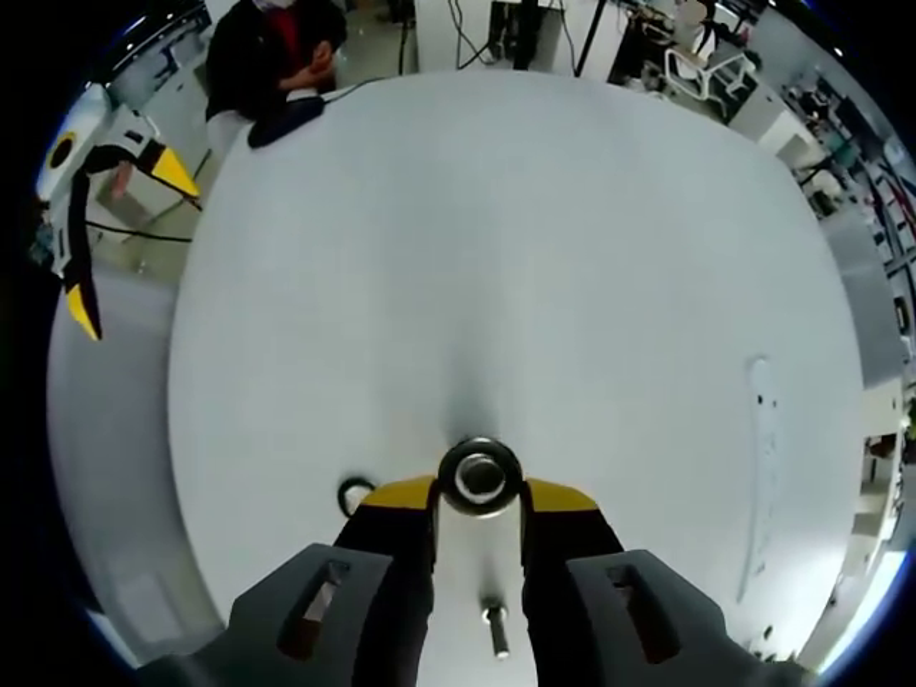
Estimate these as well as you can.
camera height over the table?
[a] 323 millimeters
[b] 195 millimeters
b
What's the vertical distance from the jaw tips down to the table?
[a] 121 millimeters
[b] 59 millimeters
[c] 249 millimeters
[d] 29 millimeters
b
